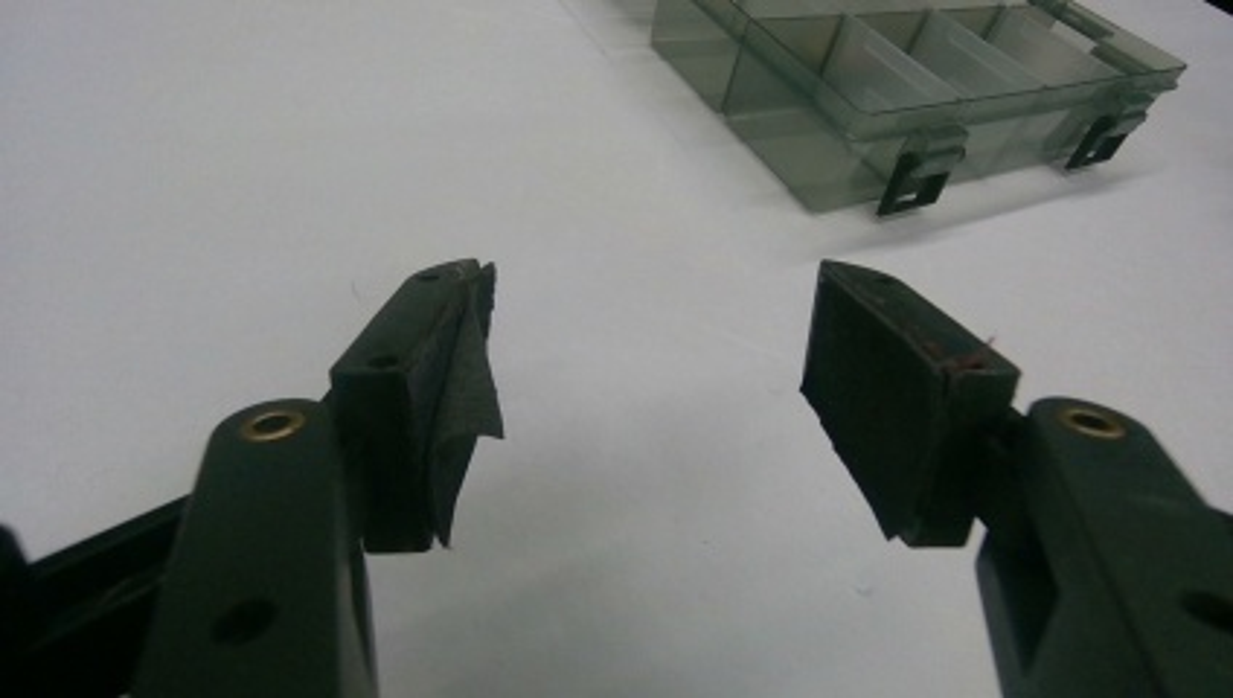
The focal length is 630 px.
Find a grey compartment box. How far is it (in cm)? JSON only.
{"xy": [798, 62], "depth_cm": 20.8}
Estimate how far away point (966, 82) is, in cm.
25.8
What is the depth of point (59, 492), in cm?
12.5
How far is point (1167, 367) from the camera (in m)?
0.209
